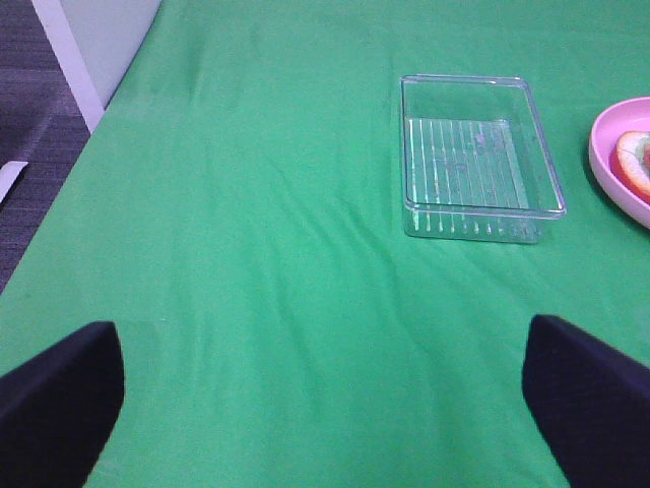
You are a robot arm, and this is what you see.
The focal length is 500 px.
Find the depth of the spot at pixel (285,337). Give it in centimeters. It's about 39.3 cm away.
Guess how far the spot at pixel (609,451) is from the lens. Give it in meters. That's 0.090 m.
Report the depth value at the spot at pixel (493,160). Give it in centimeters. That's 52.6 cm.
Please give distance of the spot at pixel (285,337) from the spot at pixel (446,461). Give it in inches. About 5.6 in apart.
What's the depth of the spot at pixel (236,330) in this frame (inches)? Close to 15.6 in.
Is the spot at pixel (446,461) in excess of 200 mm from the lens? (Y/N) Y
